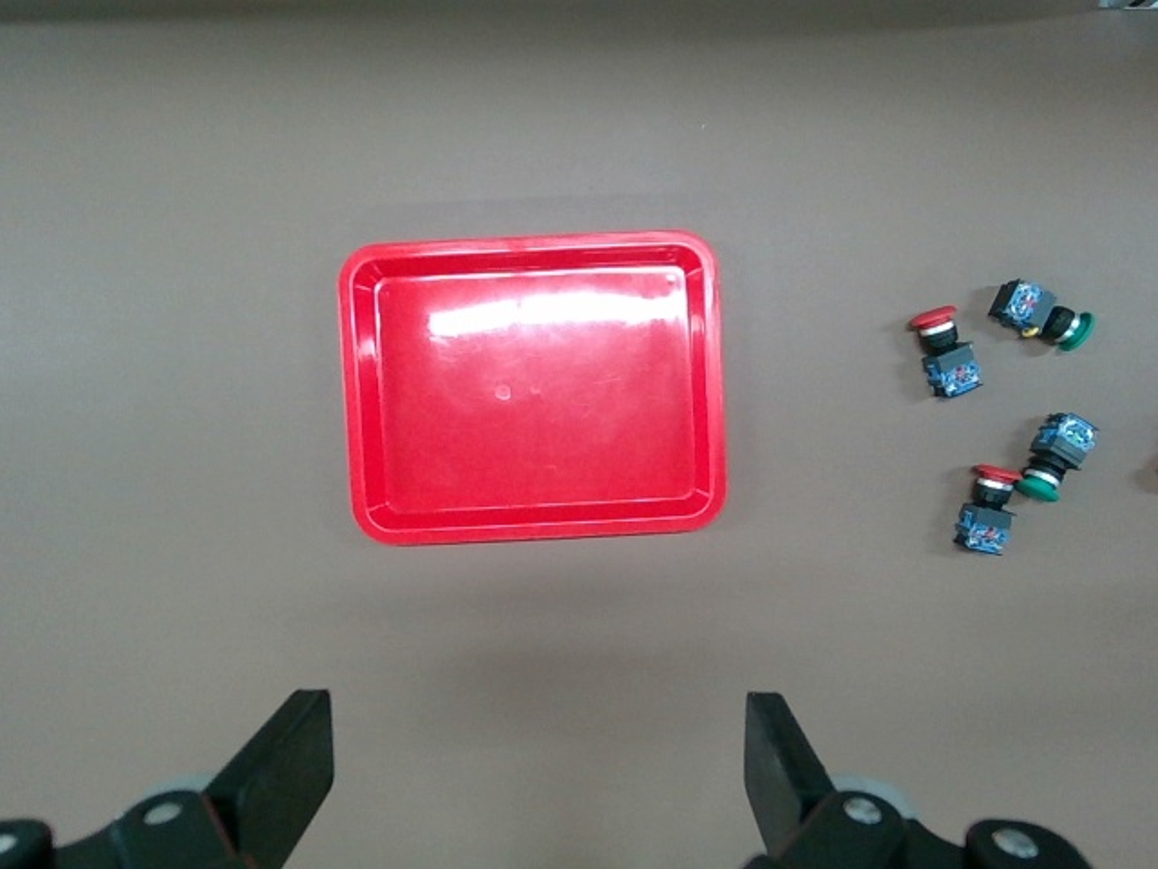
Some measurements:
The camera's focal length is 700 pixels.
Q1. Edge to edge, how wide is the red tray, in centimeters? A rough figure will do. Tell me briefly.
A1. Somewhere near 33 cm.

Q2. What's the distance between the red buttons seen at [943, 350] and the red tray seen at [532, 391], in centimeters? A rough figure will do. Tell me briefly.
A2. That's roughly 37 cm.

